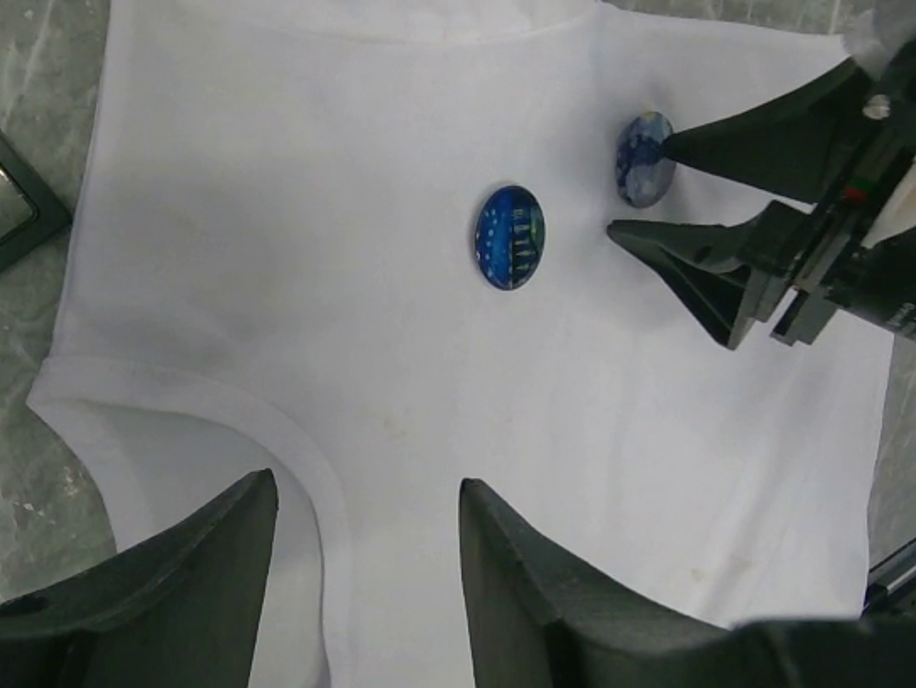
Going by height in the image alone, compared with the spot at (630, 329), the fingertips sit lower.
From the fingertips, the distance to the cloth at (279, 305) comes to 0.114 m.
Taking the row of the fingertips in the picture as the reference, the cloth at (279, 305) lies above it.
